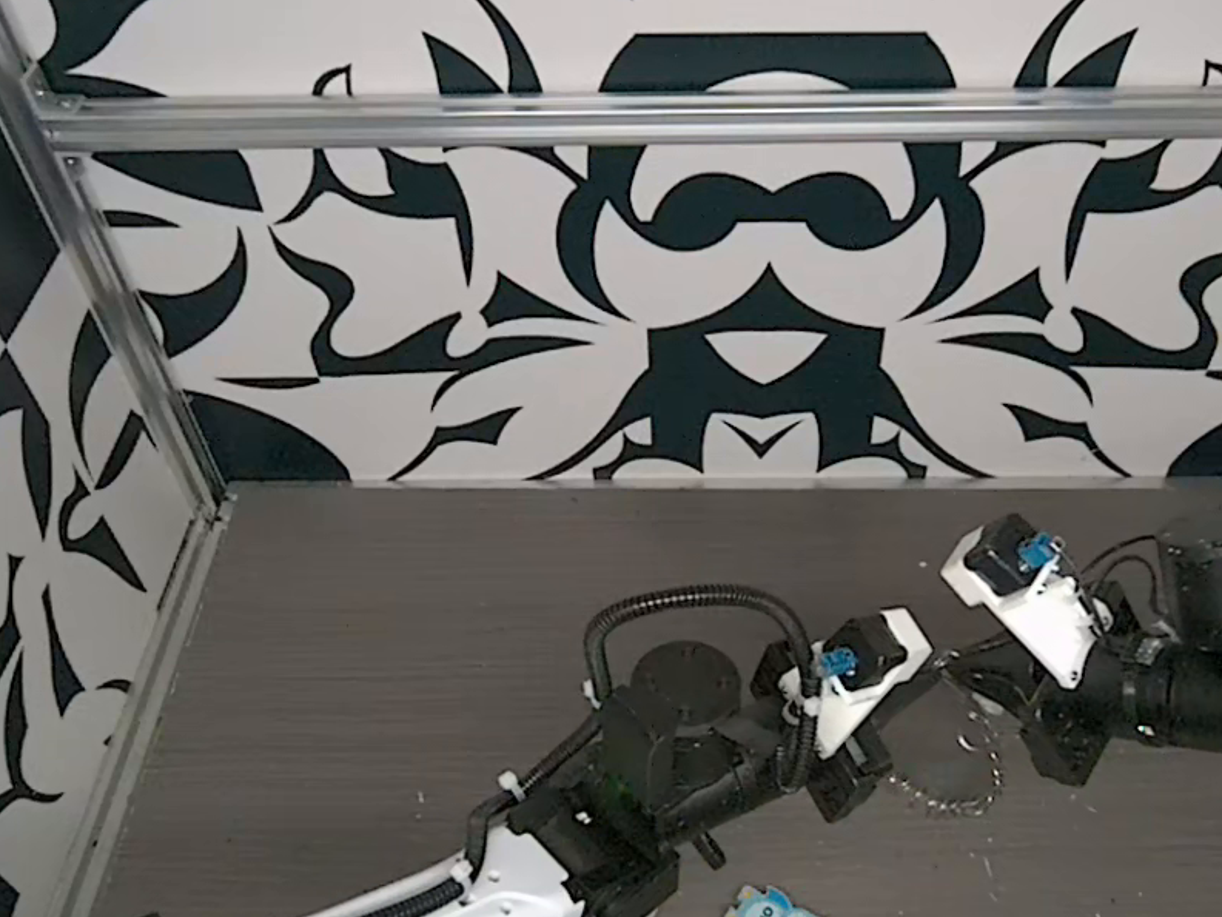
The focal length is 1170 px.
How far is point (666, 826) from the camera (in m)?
0.63
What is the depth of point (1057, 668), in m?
0.61
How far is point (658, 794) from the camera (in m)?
0.60
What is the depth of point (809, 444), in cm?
124.2
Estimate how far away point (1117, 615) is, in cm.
64.9
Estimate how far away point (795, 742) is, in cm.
65.9
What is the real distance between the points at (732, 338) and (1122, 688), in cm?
65.8
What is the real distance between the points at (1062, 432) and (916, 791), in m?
0.55
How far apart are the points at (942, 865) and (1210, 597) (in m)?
0.48
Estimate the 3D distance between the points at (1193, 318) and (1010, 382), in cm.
18.0
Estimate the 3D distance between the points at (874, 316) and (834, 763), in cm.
60.3
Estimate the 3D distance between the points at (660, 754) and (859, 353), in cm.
68.3
